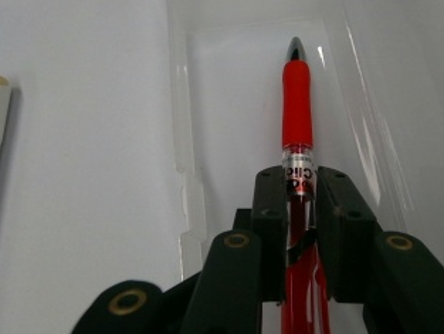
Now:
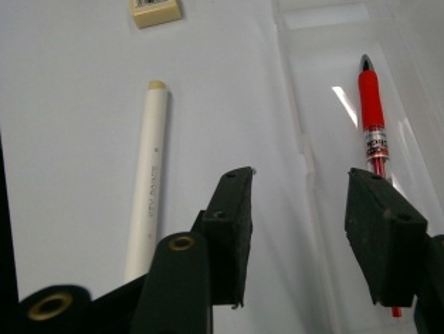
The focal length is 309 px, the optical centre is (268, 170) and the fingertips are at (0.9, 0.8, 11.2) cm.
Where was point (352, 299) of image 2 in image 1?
out of view
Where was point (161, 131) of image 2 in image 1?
out of view
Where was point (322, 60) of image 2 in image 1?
[239, 40]
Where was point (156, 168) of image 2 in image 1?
out of view
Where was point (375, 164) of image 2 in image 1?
[292, 204]
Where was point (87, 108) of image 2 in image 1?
out of view
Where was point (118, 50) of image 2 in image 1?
out of view
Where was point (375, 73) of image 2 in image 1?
[306, 64]
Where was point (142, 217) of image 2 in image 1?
out of view
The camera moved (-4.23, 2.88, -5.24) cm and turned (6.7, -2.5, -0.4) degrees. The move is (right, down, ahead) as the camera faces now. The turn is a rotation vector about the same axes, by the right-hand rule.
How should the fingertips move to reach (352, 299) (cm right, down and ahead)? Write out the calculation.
In image 1: out of view, so can't triangulate
Depth: about 14.5 cm
Right of the camera = (x - centre x) * depth / focal length = (352 - 268) * 14.5 / 309 = 3.9 cm
Down from the camera = (y - centre y) * depth / focal length = (299 - 170) * 14.5 / 309 = 6.1 cm
Offset = (right, down, depth) - fingertips = (3.9, 6.1, 14.5) - (0.9, 0.8, 11.2) = (3.0, 5.3, 3.3) cm
Is that point where the fingertips would close? no
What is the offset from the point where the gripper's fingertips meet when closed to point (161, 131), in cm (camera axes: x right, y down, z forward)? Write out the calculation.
In image 1: out of view, so can't triangulate
Depth: about 17.7 cm
Right of the camera = (x - centre x) * depth / focal length = (161 - 268) * 17.7 / 309 = -6.1 cm
Down from the camera = (y - centre y) * depth / focal length = (131 - 170) * 17.7 / 309 = -2.2 cm
Offset = (right, down, depth) - fingertips = (-6.1, -2.2, 17.7) - (0.9, 0.8, 11.2) = (-7.0, -3.0, 6.5) cm
Is that point where the fingertips would close? no
